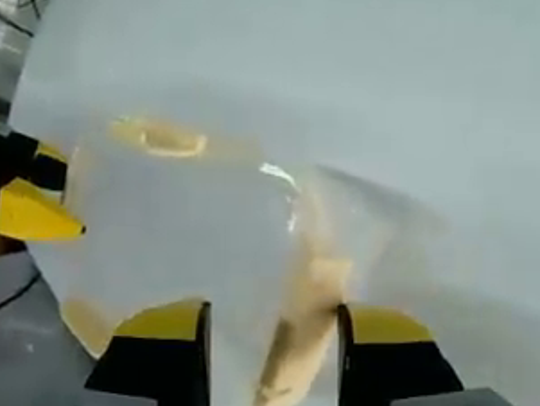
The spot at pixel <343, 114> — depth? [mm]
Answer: 192 mm
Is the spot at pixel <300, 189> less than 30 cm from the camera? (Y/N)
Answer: Y
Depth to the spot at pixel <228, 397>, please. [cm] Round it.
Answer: 22 cm
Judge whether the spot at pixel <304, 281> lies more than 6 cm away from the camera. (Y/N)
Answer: Y
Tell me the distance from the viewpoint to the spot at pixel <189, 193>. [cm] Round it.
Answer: 26 cm
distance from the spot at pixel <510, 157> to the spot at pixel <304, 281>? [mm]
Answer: 106 mm
